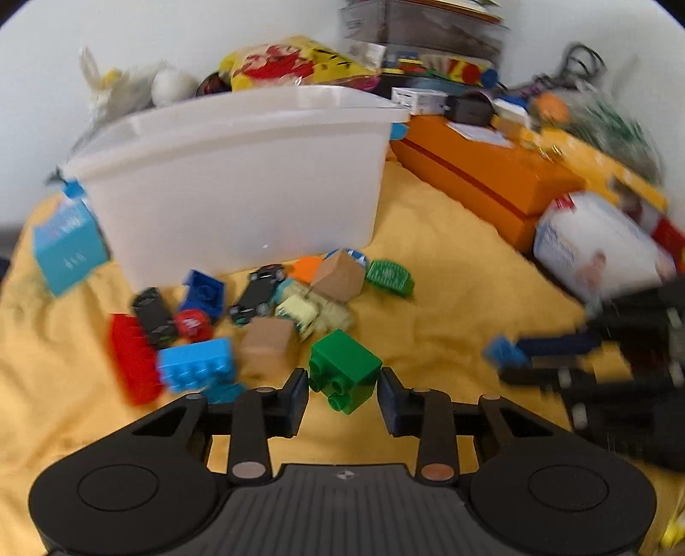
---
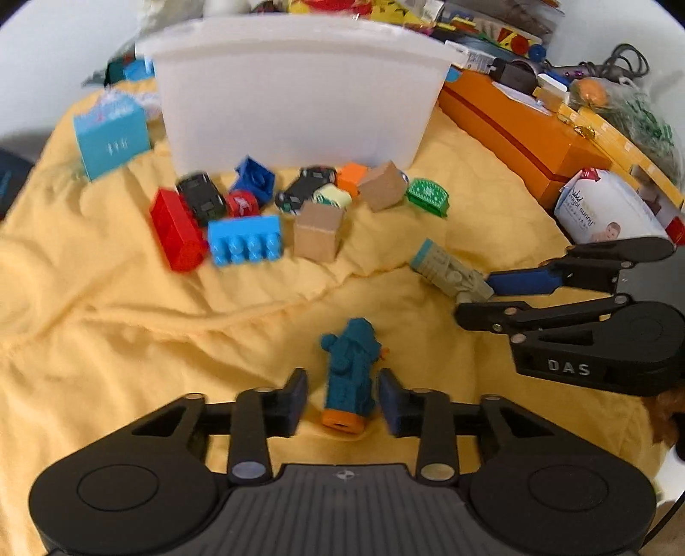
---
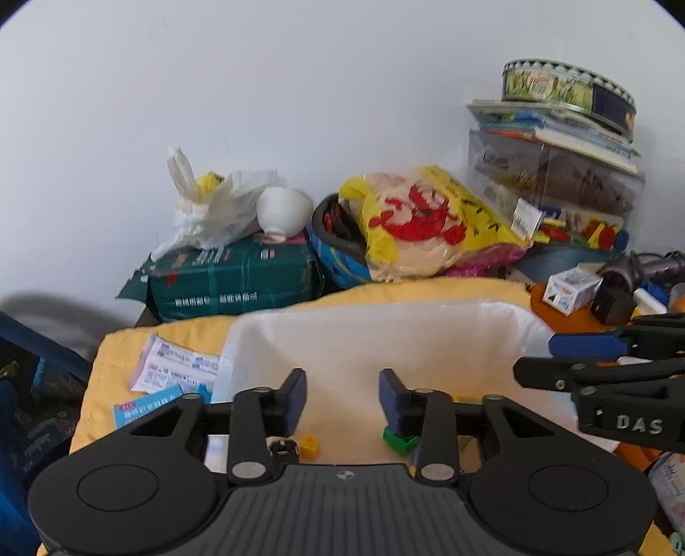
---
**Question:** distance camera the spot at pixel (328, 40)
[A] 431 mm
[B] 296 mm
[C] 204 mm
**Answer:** [A] 431 mm

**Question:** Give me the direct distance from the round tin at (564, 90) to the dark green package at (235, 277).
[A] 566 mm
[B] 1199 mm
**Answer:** [A] 566 mm

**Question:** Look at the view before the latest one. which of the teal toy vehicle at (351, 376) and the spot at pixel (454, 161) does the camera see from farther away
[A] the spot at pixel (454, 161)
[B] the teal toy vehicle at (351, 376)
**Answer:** [A] the spot at pixel (454, 161)

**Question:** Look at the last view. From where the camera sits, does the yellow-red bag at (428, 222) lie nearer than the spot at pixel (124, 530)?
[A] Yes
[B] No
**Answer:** [B] No

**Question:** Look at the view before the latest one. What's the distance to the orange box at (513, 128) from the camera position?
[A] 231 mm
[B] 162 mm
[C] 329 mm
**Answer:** [C] 329 mm

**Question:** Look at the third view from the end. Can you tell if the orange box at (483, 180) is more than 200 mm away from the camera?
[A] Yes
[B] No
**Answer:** [A] Yes

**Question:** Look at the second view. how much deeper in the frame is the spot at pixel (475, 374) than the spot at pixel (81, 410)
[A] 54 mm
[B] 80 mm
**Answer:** [A] 54 mm

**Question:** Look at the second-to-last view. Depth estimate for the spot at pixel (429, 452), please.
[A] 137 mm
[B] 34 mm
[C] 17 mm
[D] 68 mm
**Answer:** [D] 68 mm

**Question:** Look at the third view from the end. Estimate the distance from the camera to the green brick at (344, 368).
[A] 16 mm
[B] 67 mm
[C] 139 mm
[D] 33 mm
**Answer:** [C] 139 mm

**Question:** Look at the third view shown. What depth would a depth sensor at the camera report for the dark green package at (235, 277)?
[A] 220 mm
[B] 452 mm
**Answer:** [B] 452 mm

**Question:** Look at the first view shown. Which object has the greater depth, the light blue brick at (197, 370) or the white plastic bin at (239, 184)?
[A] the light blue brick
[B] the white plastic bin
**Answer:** [B] the white plastic bin

